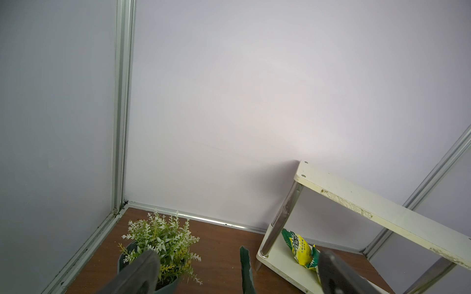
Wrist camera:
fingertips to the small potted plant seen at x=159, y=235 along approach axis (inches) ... 7.1
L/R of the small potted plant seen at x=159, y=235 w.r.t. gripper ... left
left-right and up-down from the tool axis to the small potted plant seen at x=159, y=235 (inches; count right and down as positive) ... -6.3, 8.0
